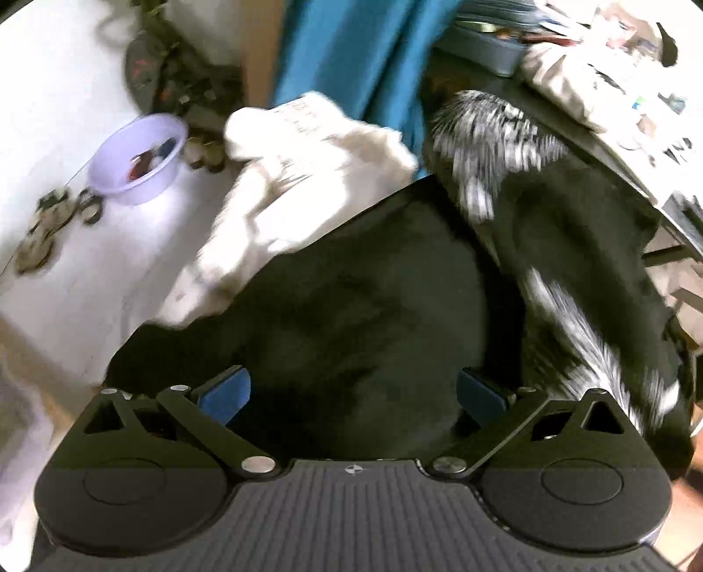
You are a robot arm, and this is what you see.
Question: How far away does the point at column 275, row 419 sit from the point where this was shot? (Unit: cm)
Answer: 24.1 cm, roughly.

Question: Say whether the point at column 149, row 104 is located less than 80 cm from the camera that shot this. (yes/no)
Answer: no

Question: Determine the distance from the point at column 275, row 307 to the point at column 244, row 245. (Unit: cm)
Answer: The distance is about 13.3 cm.

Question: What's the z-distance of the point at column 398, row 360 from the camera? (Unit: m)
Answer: Somewhere near 0.217 m.

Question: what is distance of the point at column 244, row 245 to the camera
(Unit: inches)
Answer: Approximately 14.5 in.

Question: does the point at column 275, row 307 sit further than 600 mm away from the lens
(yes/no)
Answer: no

